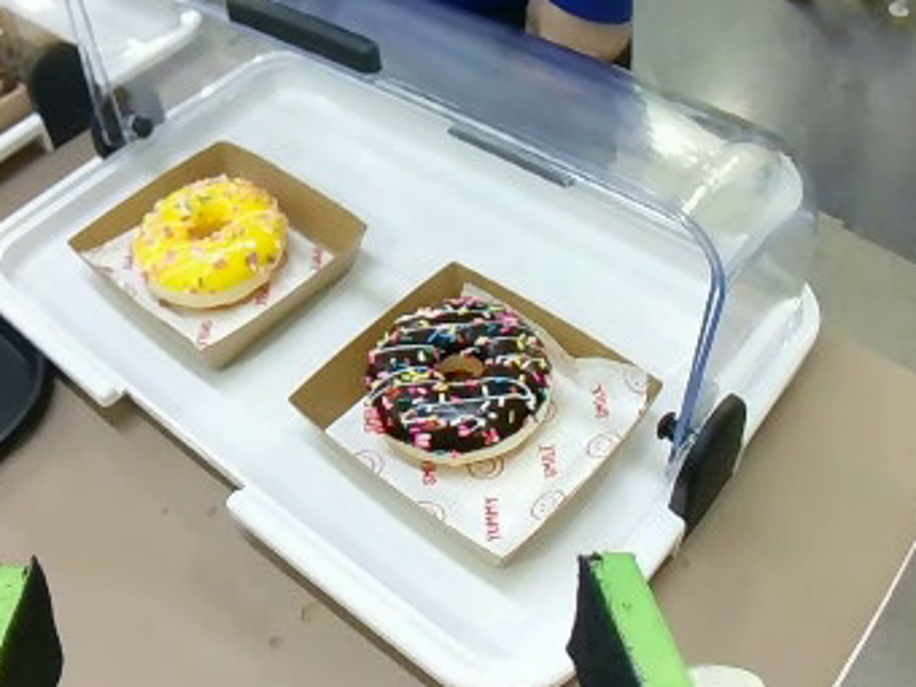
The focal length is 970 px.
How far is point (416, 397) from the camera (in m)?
0.480
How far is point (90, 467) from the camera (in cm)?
51.2
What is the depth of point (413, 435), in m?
0.474
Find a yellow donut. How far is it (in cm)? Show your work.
Pixel: (208, 241)
Endpoints: (144, 277), (279, 209)
Apparent size = sqrt((279 - 144)**2 + (277 - 209)**2) = 151 px
Real size ~ 9.1 cm
Distance from the camera = focal length * real size / apparent size = 970 * 9.1 / 151 = 58.5 cm
